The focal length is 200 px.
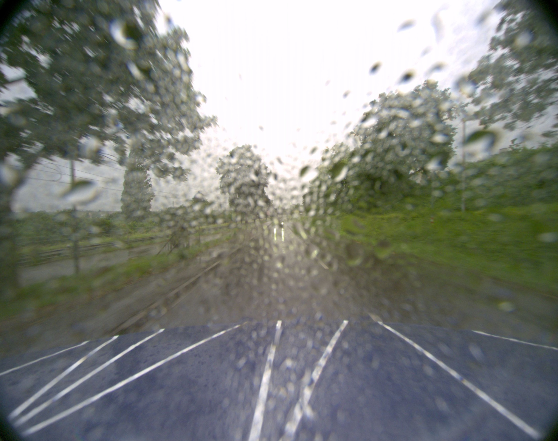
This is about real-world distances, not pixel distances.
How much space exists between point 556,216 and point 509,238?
6.91 feet

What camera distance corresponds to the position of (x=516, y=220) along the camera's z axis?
270 inches

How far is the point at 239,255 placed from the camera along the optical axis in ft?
30.6

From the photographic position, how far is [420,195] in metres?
21.5

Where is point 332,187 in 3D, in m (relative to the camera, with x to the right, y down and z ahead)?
(11.27, -7.60, 41.81)

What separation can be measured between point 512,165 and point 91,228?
49.5 m

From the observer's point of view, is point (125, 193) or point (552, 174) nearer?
point (552, 174)

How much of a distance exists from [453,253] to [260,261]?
6.82 metres

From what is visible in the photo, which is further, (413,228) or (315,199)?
(315,199)

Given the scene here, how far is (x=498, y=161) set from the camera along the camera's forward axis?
15.8 m

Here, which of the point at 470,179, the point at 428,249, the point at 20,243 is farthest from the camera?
the point at 20,243

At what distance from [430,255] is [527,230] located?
2533mm

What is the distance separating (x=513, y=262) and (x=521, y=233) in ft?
4.98

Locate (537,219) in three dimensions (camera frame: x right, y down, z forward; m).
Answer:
(8.26, -0.10, 6.29)

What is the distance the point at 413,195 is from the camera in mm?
22304

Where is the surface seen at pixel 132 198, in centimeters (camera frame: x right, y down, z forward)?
(-5784, -940, 7706)

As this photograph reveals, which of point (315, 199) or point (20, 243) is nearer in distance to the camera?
point (20, 243)

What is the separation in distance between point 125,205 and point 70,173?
89080 millimetres

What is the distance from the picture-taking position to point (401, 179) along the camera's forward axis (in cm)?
2591

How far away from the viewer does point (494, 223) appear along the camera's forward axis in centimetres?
676

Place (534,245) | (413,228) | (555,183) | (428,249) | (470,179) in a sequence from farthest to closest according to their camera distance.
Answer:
(470,179) > (555,183) > (413,228) > (428,249) > (534,245)

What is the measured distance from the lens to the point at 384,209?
26471mm

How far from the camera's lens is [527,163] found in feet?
44.2
